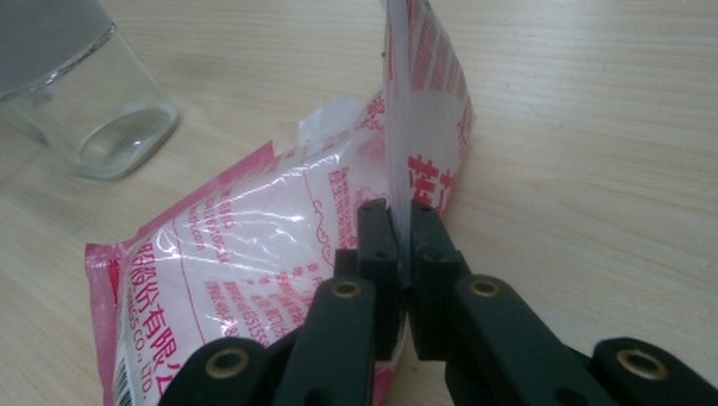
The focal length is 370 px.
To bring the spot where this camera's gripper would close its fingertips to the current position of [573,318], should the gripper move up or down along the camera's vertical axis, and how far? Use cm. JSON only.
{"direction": "down", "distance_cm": 3.2}

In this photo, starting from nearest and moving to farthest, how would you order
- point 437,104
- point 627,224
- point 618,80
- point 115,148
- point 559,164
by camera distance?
point 437,104 < point 627,224 < point 559,164 < point 618,80 < point 115,148

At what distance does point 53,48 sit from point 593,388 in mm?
237

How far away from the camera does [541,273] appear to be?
5.48 inches

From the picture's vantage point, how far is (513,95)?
0.199 m

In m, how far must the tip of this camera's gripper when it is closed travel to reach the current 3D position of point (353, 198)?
0.021

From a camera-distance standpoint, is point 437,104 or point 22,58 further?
point 22,58

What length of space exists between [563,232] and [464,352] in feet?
0.337

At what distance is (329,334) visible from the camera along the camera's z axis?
5.9 centimetres

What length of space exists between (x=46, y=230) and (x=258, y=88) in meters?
0.154

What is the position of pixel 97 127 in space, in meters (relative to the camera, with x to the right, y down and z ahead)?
(-0.148, -0.044, 0.207)

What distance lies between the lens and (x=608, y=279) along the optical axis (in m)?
0.133

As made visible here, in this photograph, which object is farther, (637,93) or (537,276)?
(637,93)

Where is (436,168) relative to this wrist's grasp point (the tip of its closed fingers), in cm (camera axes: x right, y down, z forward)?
(1.8, -2.1, 1.4)

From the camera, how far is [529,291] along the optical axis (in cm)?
13.6

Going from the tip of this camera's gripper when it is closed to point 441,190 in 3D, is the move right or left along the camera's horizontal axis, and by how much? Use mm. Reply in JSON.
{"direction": "right", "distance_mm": 22}

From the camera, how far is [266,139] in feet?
0.720

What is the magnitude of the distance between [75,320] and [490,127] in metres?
0.222

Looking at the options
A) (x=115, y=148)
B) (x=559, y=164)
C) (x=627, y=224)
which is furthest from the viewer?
(x=115, y=148)

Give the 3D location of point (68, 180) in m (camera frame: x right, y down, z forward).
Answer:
(-0.188, -0.016, 0.238)

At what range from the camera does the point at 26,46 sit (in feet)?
0.545

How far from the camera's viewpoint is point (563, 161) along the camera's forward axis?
167 mm

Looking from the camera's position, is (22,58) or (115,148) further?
(115,148)

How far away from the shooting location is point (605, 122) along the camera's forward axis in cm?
17.5

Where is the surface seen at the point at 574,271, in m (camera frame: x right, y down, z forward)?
(0.081, 0.025, 0.137)

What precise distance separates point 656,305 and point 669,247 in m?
0.025

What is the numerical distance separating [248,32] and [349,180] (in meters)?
0.249
